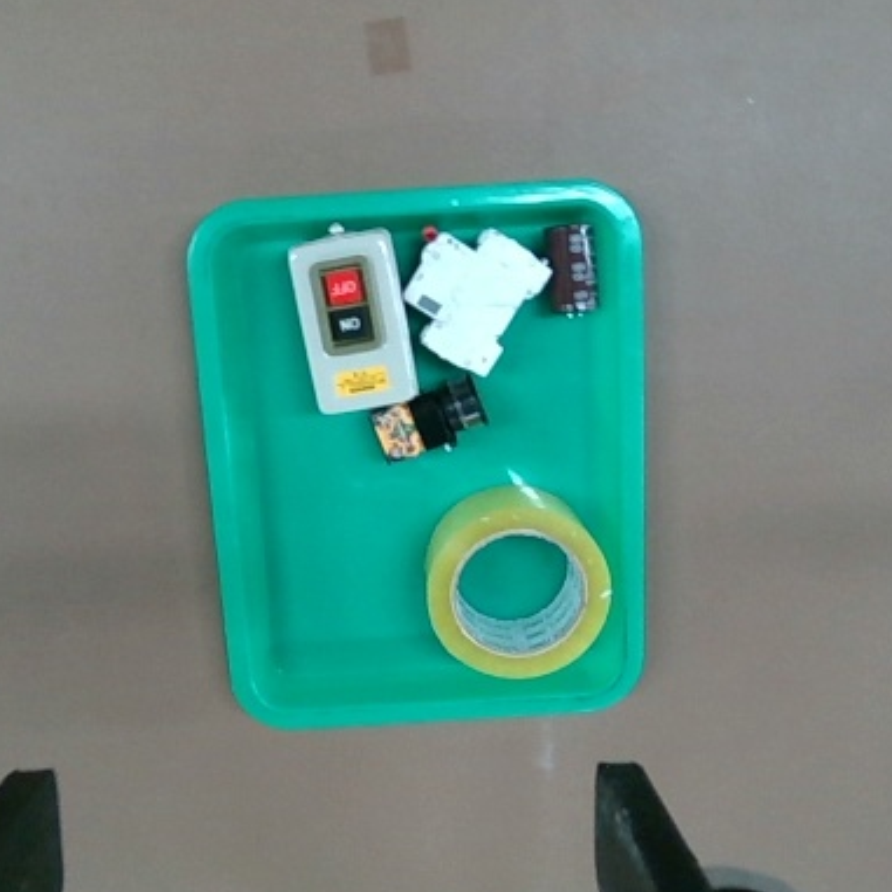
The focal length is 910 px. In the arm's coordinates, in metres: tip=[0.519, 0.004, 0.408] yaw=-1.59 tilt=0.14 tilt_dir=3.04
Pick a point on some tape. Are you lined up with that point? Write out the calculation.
Tape: pixel (460, 570)
Where the gripper would land: (377, 405)
Gap right in the image ≈ 0.047 m
Gap up in the image ≈ -0.101 m
Image right, in the arm's axes = (cos(yaw), sin(yaw)) = (cos(-1.59), sin(-1.59)) = (-0.019, -1.000)
Image up, in the arm's axes = (-sin(yaw), cos(yaw)) = (1.000, -0.019)
Move = gap right × image right + gap up × image up = 0.047 × (-0.019, -1.000) + (-0.101) × (1.000, -0.019) = (-0.102, -0.045) m
New position = tip + move = (0.519, 0.004) + (-0.102, -0.045) = (0.417, -0.041) m
Distance to move = √((-0.102)² + (-0.045)²) = 0.111 m
Lined up (within 0.02 m)? 0.111 ≥ 0.02, so no
